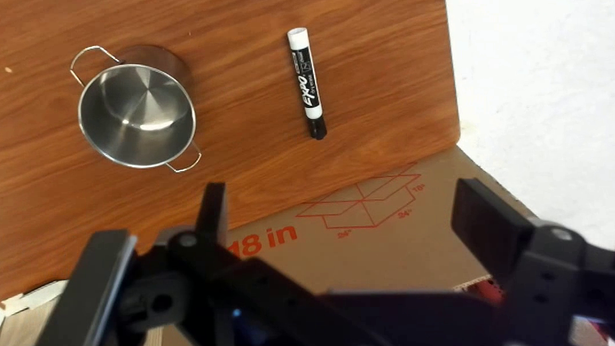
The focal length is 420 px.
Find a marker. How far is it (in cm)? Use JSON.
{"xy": [307, 77], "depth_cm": 41.5}
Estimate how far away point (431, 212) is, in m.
0.449
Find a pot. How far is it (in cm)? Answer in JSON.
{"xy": [140, 117], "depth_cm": 42.6}
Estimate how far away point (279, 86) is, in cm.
43.4
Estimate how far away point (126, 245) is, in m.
0.108
